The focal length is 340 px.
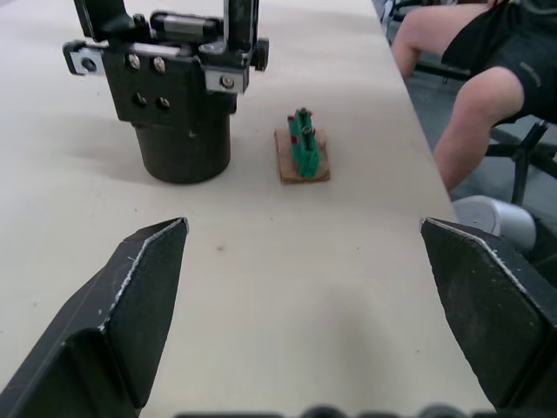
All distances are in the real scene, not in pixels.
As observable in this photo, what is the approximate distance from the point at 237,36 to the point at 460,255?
0.378ft

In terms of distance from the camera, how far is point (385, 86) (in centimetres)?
26.9

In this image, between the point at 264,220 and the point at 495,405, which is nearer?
the point at 495,405

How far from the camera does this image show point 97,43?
0.15 m

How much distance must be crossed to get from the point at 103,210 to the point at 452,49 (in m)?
1.03

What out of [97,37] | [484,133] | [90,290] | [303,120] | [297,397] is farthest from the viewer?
[484,133]

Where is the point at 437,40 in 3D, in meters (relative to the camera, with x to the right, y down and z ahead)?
(0.434, -0.452, 0.933)

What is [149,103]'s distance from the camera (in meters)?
0.14

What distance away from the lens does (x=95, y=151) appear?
7.34 inches

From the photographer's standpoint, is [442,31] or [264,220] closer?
[264,220]

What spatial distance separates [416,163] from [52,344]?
19.0cm

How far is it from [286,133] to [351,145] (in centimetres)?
3.9

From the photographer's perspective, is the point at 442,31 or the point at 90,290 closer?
the point at 90,290

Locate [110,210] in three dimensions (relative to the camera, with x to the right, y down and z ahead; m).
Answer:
(-0.076, 0.001, 0.156)

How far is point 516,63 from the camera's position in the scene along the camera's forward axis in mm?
809

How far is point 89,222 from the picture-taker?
0.493 feet

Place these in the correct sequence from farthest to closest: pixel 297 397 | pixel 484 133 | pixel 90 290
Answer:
pixel 484 133 > pixel 297 397 > pixel 90 290

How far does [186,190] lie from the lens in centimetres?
17.1

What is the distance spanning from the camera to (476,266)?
0.07m

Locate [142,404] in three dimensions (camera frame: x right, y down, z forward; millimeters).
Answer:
(-27, 39, 68)

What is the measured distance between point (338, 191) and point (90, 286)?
0.13 metres

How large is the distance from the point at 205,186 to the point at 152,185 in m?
0.03

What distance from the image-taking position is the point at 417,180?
0.19 m
